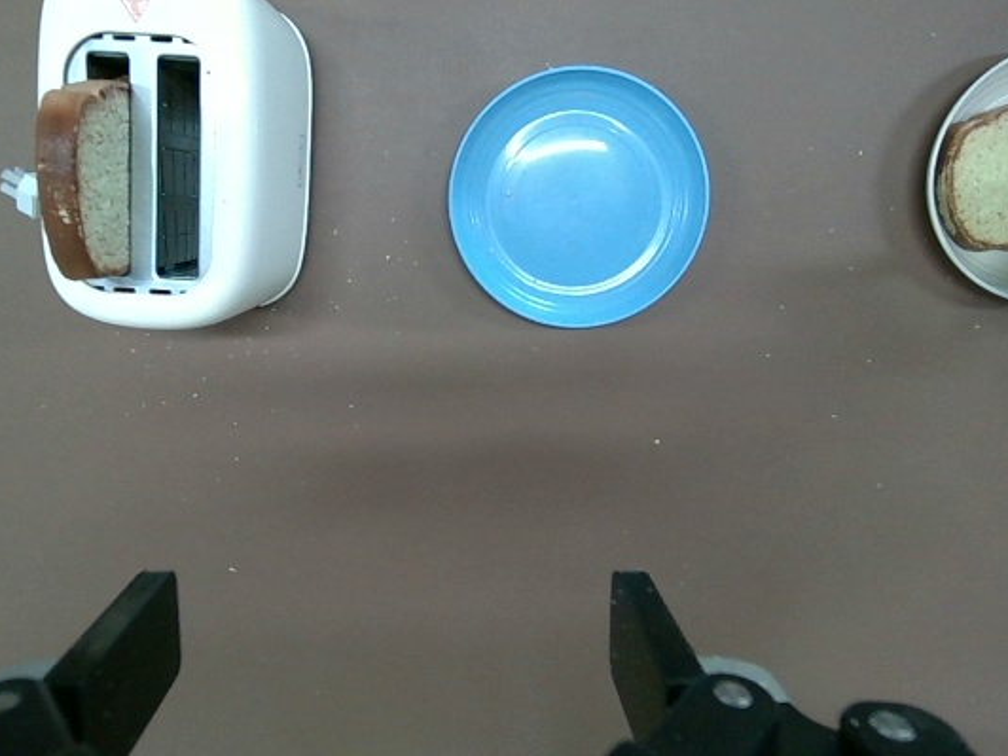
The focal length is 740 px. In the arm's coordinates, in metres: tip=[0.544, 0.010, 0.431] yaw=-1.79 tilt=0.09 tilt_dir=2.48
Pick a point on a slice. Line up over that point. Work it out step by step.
Slice: pixel (82, 116)
Going straight down, the gripper lands at: (452, 295)
Offset right in the picture ≈ -0.176 m
Offset up in the picture ≈ 0.127 m
Picture right, in the arm's axes = (cos(yaw), sin(yaw)) = (cos(-1.79), sin(-1.79)) = (-0.217, -0.976)
Picture up, in the arm's axes = (-sin(yaw), cos(yaw)) = (0.976, -0.217)
Move = offset right · picture right + offset up · picture up = -0.176 · (-0.217, -0.976) + 0.127 · (0.976, -0.217) = (0.162, 0.144) m
Goal = tip + move = (0.544, 0.010) + (0.162, 0.144) = (0.706, 0.154) m
Length of the move = √(0.162² + 0.144²) = 0.217 m
Lined up before moving (within 0.02 m)? 0.217 ≥ 0.02, so no
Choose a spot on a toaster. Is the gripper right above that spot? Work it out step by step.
Toaster: pixel (216, 65)
Going straight down, the gripper lands at: (452, 295)
Offset right in the picture ≈ -0.128 m
Offset up in the picture ≈ 0.159 m
Picture right, in the arm's axes = (cos(yaw), sin(yaw)) = (cos(-1.79), sin(-1.79)) = (-0.217, -0.976)
Picture up, in the arm's axes = (-sin(yaw), cos(yaw)) = (0.976, -0.217)
Move = offset right · picture right + offset up · picture up = -0.128 · (-0.217, -0.976) + 0.159 · (0.976, -0.217) = (0.183, 0.090) m
Goal = tip + move = (0.544, 0.010) + (0.183, 0.090) = (0.727, 0.100) m
Length of the move = √(0.183² + 0.090²) = 0.204 m
Lined up (within 0.02 m)? 0.204 ≥ 0.02, so no
